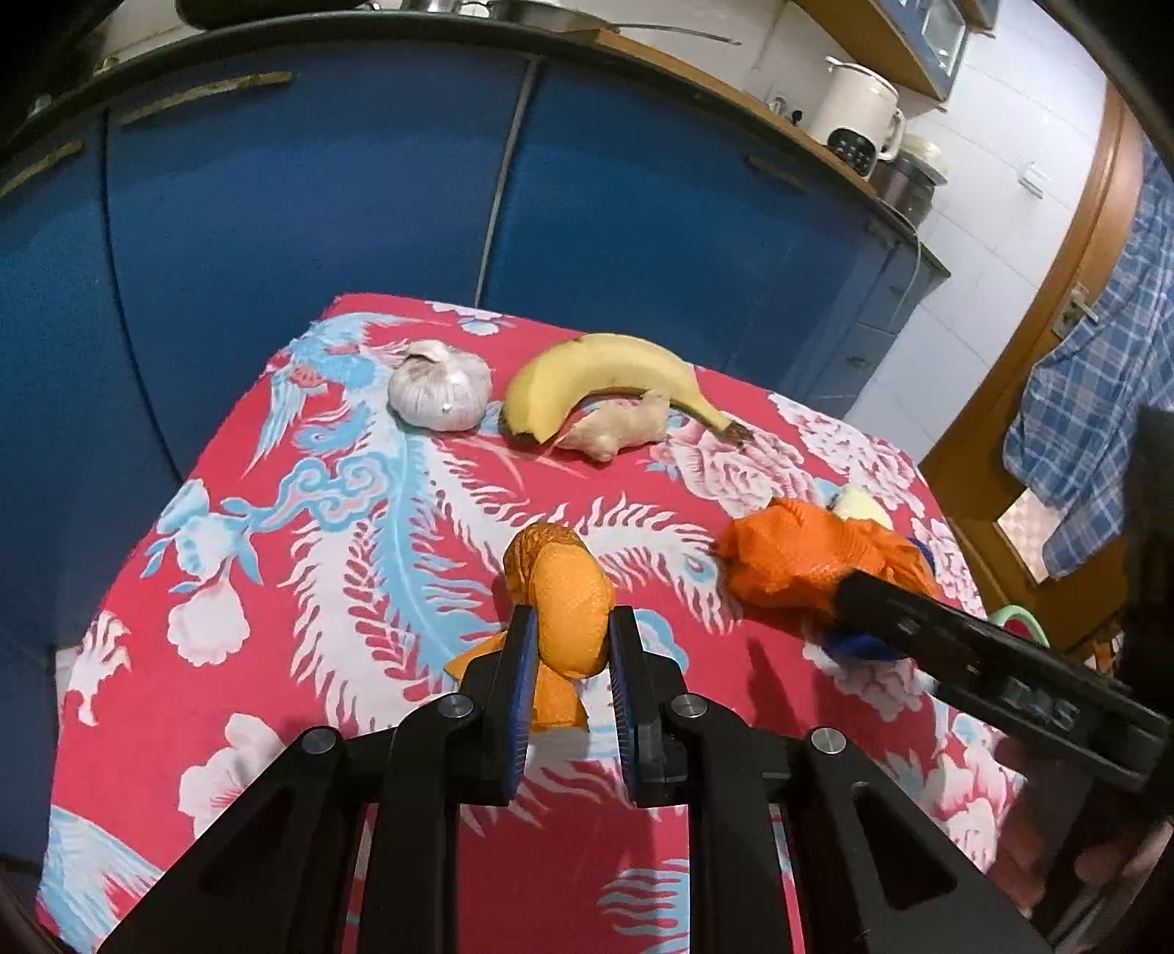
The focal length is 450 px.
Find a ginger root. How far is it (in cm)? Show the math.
Location: (617, 425)
Edges: (604, 401), (623, 448)
Apparent size = √((623 - 604)² + (448 - 401)²) = 51 px
True size ≈ 2.7 cm
Distance from the camera = focal length · true size / apparent size = 450 · 2.7 / 51 = 23.8 cm
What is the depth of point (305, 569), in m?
0.158
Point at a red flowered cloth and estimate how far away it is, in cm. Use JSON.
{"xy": [312, 581], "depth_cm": 15.6}
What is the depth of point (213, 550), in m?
0.147
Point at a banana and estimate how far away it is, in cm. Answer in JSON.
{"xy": [552, 382], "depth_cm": 23.3}
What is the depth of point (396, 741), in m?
0.067
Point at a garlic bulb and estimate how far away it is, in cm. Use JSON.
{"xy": [438, 389], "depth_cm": 20.7}
